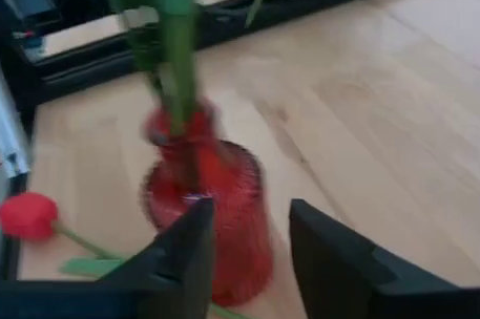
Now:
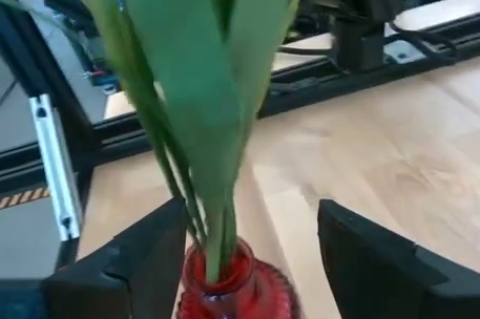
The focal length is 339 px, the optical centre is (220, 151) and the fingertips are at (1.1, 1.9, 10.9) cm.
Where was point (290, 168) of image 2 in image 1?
[244, 88]
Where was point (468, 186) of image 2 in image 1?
[405, 89]
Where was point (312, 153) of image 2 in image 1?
[264, 74]
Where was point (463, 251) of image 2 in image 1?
[401, 140]
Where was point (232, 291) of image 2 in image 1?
[198, 139]
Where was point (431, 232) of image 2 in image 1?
[373, 129]
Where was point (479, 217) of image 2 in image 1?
[413, 112]
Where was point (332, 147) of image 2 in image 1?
[283, 67]
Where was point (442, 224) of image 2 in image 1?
[383, 121]
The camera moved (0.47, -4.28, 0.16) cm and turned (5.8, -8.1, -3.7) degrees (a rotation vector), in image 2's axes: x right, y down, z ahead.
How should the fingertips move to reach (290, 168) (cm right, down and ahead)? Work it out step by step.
Same point in image 1: (244, 88)
Lens distortion: small
Corrected for the turn = (244, 88) rotated by (-5.8, 8.1, 3.7) degrees = (295, 125)
Shift in y = 125 - 168 = -43 px
Pixels from centre = 125 - 151 = -26 px
Depth = (focal length · move down - pixels from centre · move ahead) / shift = (339 · (-4.28) - (-26) · 0.16) / (-43) = (-1450.92 - (-4.16)) / (-43) = -1446.76 / (-43) = 33.6 cm
Right of the camera = (x - centre x) · depth / focal length = (290 - 220) · 33.6 / 339 = 6.9 cm
Down from the camera = (y - centre y) · depth / focal length = (168 - 151) · 33.6 / 339 = 1.7 cm
From the fingertips = (right, down, depth) - fingertips = (6.9, 1.7, 33.6) - (1.1, 1.9, 10.9) = (5.8, -0.2, 22.7) cm
Between the fingers? no
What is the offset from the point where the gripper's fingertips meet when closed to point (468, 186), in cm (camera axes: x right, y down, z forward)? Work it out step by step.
Same point in image 1: (405, 89)
Lens distortion: small
Corrected for the turn = (405, 89) rotated by (-5.8, 8.1, 3.7) degrees = (473, 134)
Shift in y = 134 - 186 = -52 px
Pixels from centre = 134 - 151 = -17 px
Depth = (focal length · move down - pixels from centre · move ahead) / shift = (339 · (-4.28) - (-17) · 0.16) / (-52) = (-1450.92 - (-2.72)) / (-52) = -1448.2 / (-52) = 27.9 cm
Right of the camera ≈ 20.7 cm
Down from the camera ≈ 2.9 cm
From the fingertips = (right, down, depth) - fingertips = (20.7, 2.9, 27.9) - (1.1, 1.9, 10.9) = (19.6, 1.0, 17.0) cm
Between the fingers? no
